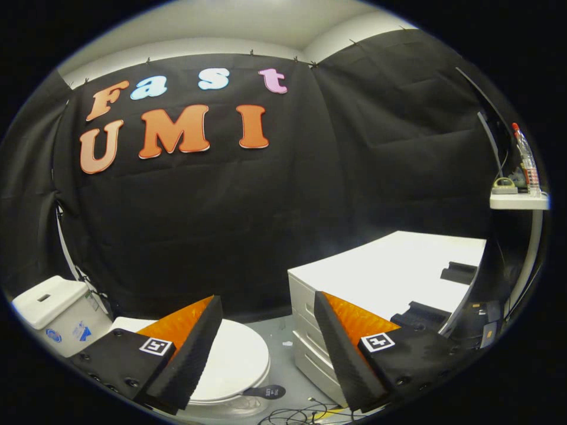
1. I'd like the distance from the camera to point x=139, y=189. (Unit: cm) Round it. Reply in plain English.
The camera is separated from point x=139, y=189 by 78 centimetres.
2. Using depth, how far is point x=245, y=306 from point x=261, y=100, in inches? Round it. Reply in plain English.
A string stretched from point x=245, y=306 to point x=261, y=100 would measure 60 inches.
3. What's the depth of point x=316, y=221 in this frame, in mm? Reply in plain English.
Point x=316, y=221 has a depth from the camera of 1185 millimetres.
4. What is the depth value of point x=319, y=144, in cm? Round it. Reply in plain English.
The range from the camera to point x=319, y=144 is 118 centimetres.
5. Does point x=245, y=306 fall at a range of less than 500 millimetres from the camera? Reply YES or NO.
NO
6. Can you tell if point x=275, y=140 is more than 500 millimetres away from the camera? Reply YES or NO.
YES
